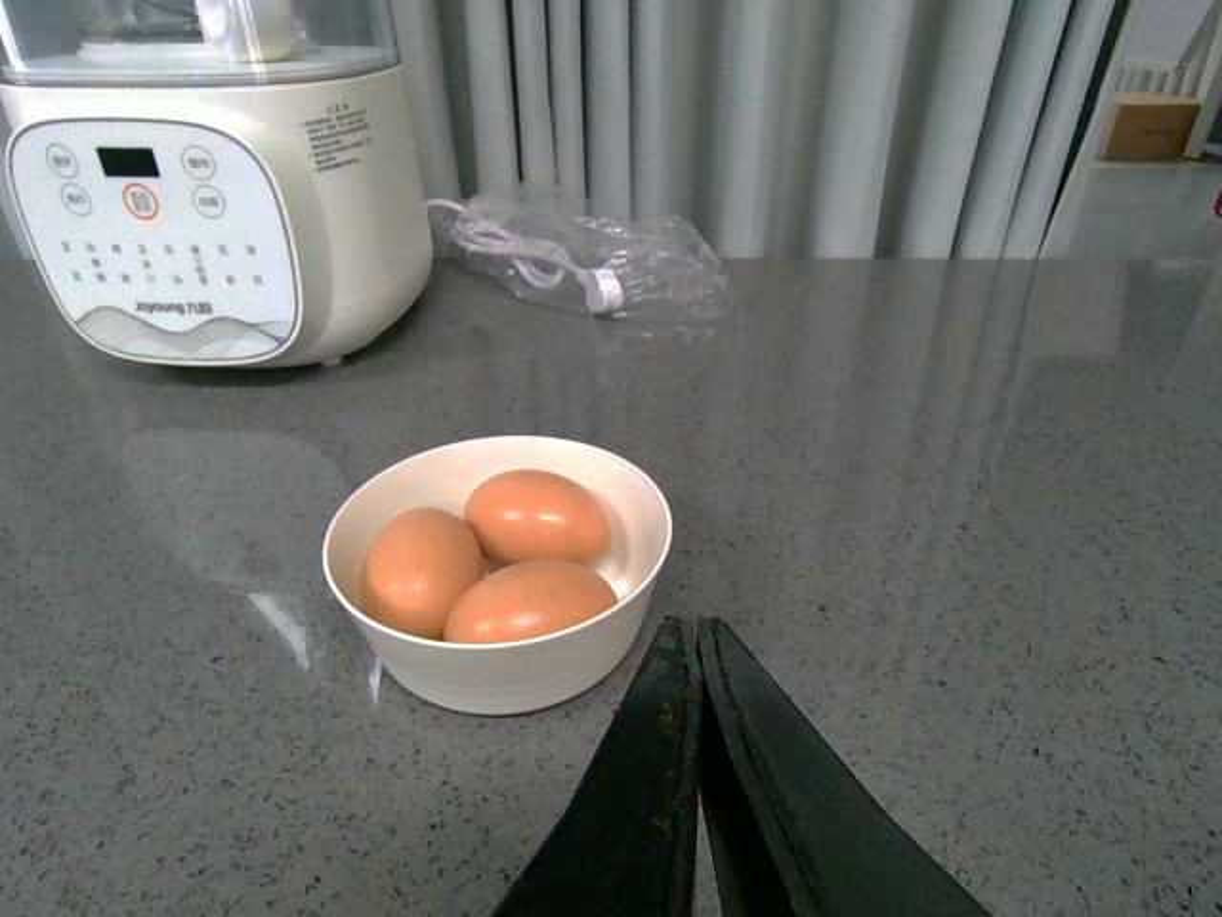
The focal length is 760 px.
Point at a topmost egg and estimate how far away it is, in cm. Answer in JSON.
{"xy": [527, 514], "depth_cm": 28.0}
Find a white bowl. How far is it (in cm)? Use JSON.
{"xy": [537, 673], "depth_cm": 22.7}
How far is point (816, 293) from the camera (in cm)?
60.0
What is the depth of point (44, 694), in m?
0.258
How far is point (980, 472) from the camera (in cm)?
37.3
